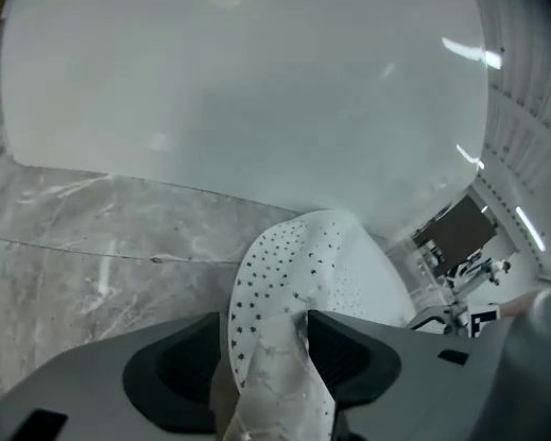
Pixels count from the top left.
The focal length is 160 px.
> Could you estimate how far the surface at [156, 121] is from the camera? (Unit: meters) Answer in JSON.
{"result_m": 0.134}
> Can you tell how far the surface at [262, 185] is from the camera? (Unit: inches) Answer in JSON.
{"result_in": 9.9}
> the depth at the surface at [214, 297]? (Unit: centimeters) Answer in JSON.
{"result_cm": 13.0}
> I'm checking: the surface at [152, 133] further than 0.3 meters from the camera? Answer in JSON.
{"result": false}
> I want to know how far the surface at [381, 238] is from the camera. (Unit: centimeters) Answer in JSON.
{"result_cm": 61.1}
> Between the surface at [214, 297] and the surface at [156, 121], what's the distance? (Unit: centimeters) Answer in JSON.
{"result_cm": 19.3}
